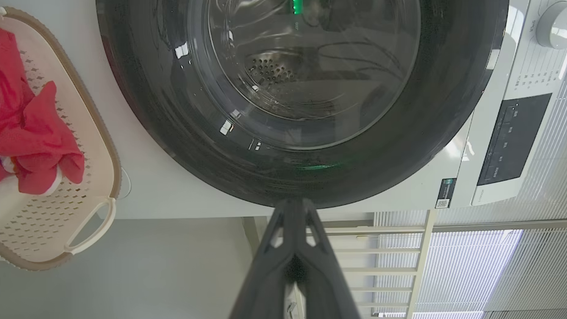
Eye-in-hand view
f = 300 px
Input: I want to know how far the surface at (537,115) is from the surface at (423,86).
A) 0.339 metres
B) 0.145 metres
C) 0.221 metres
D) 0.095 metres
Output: C
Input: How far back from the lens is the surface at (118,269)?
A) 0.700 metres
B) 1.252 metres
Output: A
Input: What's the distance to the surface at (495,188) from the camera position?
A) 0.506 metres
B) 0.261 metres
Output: A
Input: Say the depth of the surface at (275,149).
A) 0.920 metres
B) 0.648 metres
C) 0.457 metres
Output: C
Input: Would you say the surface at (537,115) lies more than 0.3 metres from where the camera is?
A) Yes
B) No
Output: A
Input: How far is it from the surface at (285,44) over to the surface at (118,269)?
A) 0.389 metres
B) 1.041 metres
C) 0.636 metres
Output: C
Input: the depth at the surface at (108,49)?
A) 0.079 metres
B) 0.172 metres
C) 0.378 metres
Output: C
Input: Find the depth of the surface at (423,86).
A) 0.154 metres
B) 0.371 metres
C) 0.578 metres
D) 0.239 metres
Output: B
